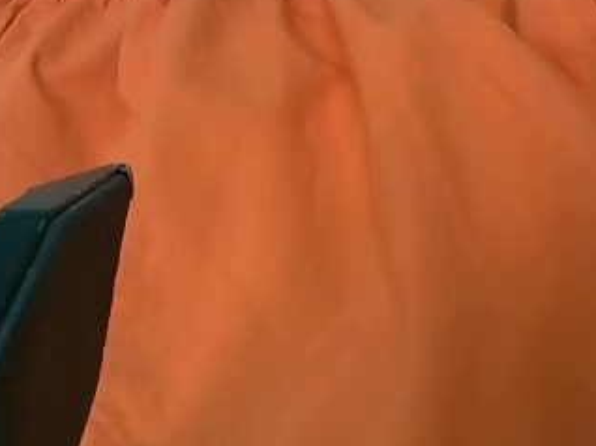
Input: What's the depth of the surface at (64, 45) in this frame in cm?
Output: 24.8 centimetres.
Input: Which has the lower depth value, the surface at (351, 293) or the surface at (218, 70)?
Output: The surface at (351, 293).
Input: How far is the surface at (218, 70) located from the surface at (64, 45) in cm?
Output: 6.0 centimetres.
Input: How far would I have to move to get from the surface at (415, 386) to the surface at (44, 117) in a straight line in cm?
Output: 14.0 centimetres.
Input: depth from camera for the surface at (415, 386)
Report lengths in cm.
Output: 17.0 centimetres.
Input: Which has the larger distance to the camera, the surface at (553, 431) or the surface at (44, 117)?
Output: The surface at (44, 117).
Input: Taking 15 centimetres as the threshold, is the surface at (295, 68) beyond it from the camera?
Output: Yes.
